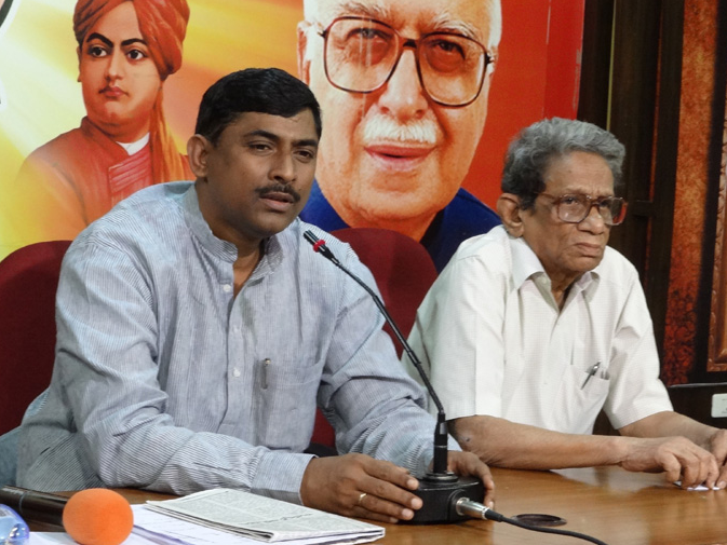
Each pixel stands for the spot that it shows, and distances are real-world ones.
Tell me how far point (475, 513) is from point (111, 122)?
61.6 inches

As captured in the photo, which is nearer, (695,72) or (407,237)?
(407,237)

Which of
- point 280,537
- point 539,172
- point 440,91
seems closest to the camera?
point 280,537

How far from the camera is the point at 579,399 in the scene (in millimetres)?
2490

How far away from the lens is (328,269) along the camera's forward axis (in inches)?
85.0

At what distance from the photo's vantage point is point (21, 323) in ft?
7.16

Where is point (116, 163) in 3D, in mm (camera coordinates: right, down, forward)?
(-624, -275, 2611)

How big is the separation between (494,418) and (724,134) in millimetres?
1884

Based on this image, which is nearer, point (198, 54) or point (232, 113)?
point (232, 113)

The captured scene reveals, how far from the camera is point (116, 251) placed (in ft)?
6.16

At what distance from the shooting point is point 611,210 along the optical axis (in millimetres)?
2453

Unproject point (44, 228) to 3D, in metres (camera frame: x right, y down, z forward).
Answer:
(-0.77, -0.11, 2.50)

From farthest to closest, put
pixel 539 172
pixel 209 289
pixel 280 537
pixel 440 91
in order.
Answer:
pixel 440 91 > pixel 539 172 > pixel 209 289 > pixel 280 537

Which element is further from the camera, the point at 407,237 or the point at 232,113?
the point at 407,237

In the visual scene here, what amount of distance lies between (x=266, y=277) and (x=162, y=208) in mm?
244

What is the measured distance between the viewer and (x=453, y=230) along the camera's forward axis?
10.4 ft

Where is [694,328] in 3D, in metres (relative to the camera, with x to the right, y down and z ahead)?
(1.16, 0.20, 3.65)

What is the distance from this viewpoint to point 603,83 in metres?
3.41

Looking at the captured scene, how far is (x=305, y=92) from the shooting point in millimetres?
2021

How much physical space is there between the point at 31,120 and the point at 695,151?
2216 millimetres

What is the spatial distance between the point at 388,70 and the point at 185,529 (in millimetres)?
1956

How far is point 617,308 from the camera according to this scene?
252cm

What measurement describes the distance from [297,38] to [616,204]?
1006 millimetres
